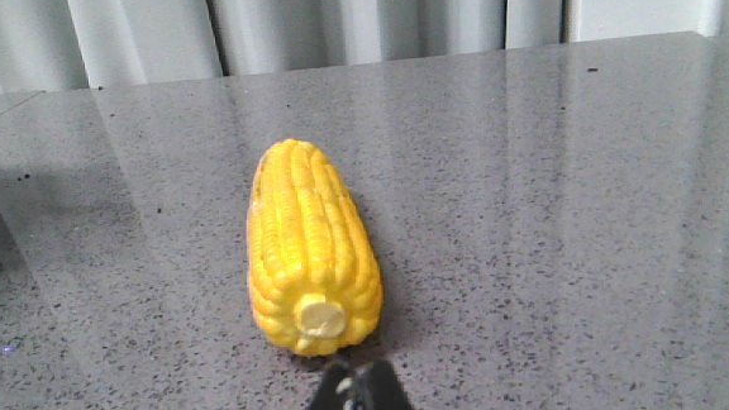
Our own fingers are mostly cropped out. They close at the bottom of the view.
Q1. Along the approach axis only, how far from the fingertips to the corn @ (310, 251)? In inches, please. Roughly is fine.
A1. 4

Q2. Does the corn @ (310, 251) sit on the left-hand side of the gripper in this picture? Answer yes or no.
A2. Yes.

